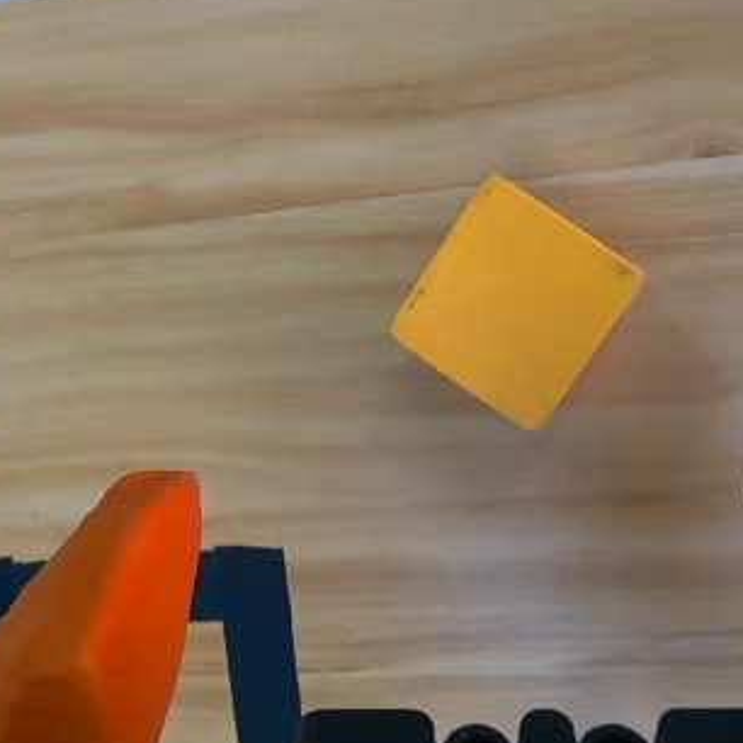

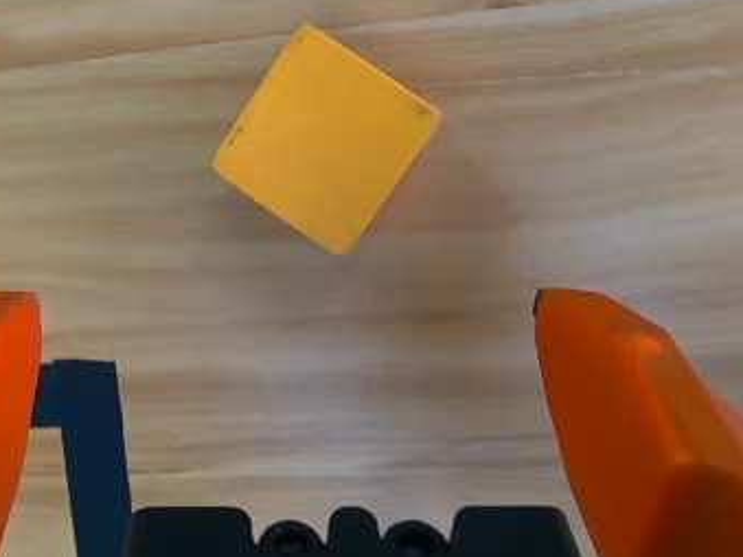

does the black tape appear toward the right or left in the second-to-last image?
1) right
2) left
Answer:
2)
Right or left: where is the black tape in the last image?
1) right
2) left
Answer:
2)
